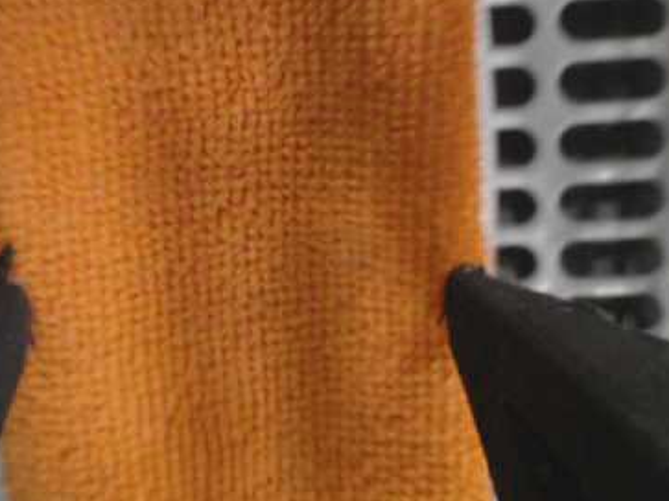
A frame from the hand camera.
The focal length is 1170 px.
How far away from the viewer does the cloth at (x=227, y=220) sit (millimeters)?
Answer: 170 millimeters.
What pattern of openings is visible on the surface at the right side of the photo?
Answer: The surface has rows of rounded, elongated slots.
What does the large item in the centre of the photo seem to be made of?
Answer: Soft, textured fabric
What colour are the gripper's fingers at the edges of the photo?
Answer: The gripper's fingers are black.
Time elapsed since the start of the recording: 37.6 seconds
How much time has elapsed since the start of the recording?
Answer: 37.6 seconds
